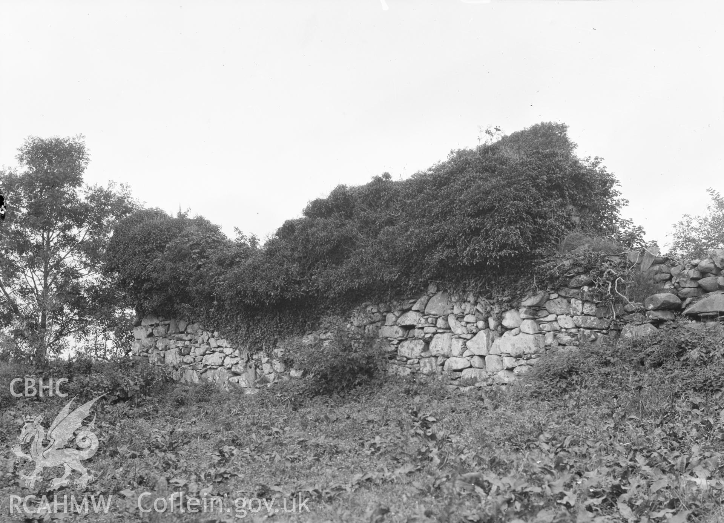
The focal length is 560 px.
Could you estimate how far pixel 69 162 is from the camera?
56.5 feet

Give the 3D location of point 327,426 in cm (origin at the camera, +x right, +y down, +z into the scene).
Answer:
(-45, 220, 741)

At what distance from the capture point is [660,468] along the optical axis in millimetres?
4633

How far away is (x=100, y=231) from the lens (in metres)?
17.4

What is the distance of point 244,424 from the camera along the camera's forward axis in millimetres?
8000

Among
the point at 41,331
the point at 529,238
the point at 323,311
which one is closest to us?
the point at 529,238

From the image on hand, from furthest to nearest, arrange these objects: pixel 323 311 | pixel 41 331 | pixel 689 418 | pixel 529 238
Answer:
pixel 41 331
pixel 323 311
pixel 529 238
pixel 689 418

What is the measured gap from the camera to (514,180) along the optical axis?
31.2ft

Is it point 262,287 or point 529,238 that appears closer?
point 529,238

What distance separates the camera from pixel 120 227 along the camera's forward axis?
50.0ft

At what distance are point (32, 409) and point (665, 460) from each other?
10010mm

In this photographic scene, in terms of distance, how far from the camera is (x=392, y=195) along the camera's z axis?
11375 millimetres

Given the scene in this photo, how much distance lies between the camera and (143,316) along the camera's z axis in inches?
596

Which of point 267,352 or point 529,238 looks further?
point 267,352

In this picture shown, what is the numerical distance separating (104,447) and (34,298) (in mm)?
11855

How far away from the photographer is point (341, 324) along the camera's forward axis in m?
10.5

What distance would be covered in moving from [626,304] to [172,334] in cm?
1091

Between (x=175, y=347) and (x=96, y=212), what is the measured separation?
19.5 ft

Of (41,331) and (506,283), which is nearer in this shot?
(506,283)

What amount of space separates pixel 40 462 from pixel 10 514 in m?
1.76

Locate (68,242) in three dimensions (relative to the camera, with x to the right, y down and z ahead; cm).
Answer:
(-903, -58, 1714)

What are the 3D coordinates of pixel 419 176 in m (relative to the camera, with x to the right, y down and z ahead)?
(1.16, -1.69, 11.11)

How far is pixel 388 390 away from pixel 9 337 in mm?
11630
